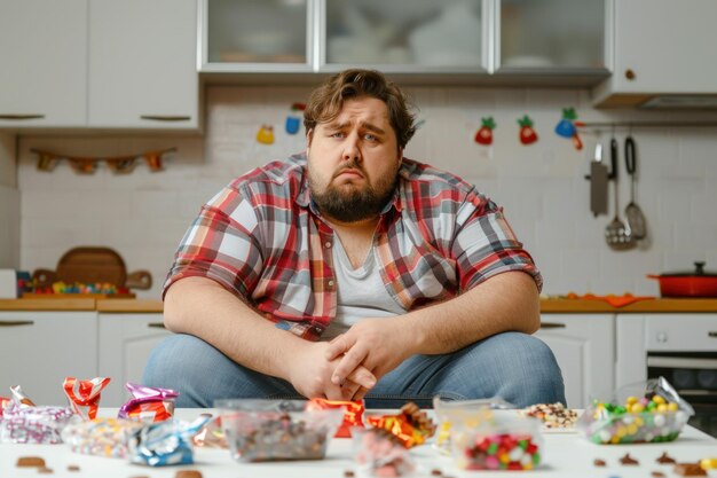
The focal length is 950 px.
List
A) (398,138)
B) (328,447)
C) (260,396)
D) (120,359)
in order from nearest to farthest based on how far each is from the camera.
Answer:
1. (328,447)
2. (260,396)
3. (398,138)
4. (120,359)

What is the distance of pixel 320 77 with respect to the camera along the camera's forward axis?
3615 millimetres

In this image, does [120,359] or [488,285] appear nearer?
[488,285]

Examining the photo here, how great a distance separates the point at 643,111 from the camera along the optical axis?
383cm

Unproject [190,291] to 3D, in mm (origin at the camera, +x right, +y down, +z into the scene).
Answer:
(-350, 110, 1989)

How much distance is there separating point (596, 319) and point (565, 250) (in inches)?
22.0

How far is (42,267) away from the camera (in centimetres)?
378

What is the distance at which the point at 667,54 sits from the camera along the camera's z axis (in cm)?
355

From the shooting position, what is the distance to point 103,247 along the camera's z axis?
12.4ft

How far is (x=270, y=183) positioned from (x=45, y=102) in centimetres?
163

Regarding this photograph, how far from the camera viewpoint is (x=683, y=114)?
151 inches

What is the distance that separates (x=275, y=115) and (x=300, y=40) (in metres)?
0.36

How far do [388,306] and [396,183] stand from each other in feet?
1.04

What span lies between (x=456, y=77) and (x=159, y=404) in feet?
7.94

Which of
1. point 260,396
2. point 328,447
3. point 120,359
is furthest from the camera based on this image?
point 120,359

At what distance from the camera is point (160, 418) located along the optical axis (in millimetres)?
1457

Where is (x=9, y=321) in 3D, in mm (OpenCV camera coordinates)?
(-1197, 283, 3270)

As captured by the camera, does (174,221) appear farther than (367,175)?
Yes

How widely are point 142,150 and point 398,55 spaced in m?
1.09

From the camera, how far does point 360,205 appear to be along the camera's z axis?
2219mm

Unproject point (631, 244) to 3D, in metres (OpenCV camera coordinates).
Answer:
(1.09, 0.02, 3.80)

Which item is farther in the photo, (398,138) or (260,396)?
(398,138)

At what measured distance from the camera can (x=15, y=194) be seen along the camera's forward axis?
3.76 meters
